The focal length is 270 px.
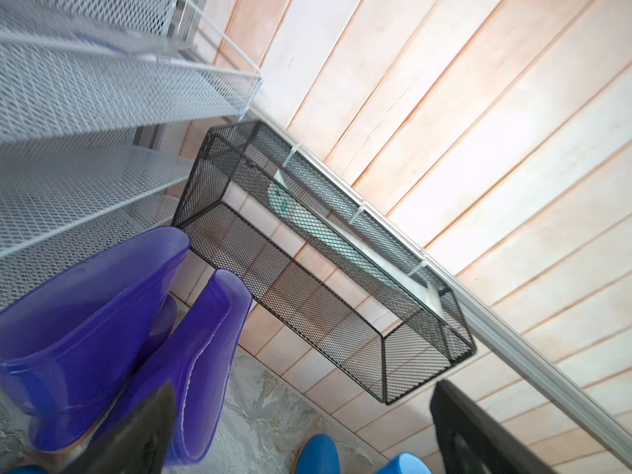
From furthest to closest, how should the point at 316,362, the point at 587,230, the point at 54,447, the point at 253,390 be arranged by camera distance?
the point at 316,362, the point at 253,390, the point at 587,230, the point at 54,447

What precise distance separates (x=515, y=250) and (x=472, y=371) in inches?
8.67

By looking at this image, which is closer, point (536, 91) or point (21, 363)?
point (21, 363)

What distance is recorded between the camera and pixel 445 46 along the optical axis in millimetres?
303

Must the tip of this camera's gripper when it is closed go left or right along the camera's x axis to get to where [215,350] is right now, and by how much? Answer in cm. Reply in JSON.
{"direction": "left", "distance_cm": 8.4}

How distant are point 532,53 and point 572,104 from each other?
0.224ft

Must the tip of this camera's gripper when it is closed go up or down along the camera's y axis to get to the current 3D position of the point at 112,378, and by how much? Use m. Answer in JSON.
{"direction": "down", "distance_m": 0.094}

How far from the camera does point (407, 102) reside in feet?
1.080

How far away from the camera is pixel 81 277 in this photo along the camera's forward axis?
0.191 metres

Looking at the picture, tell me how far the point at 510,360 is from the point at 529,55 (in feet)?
1.339

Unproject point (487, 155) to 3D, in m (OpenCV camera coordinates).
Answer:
(0.209, -0.092, 0.338)

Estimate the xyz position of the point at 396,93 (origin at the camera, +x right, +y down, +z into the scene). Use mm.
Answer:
(96, -161, 328)

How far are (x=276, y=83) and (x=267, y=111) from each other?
33mm

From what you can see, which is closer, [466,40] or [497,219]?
[466,40]

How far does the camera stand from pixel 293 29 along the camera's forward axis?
12.58 inches

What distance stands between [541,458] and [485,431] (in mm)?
668

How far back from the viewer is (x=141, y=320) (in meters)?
0.261

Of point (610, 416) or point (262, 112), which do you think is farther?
point (610, 416)

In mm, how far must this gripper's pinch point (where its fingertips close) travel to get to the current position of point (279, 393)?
495

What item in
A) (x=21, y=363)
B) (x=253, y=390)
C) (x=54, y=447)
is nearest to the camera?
(x=21, y=363)

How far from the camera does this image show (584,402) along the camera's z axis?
414 mm

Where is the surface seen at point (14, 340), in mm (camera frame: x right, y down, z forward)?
(-182, 58, 150)

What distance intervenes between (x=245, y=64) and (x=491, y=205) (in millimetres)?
360

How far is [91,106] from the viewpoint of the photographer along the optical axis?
15.0cm

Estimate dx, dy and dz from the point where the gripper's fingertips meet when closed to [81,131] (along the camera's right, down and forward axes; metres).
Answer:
(-0.125, -0.107, 0.046)

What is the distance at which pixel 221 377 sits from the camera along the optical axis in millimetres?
215

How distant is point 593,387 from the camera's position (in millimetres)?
427
